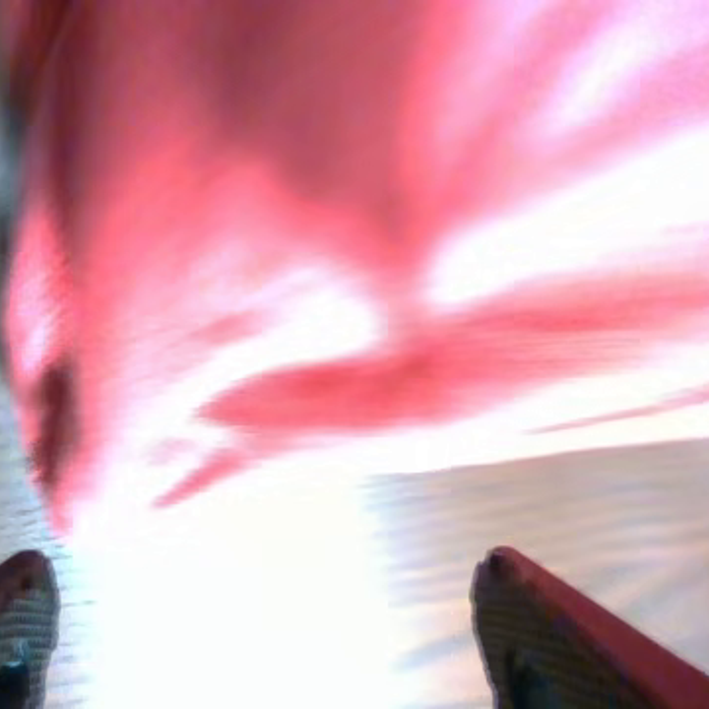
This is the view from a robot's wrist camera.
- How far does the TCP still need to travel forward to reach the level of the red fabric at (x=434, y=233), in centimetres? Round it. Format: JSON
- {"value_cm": 4}
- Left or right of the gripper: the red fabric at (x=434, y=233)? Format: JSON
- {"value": "right"}
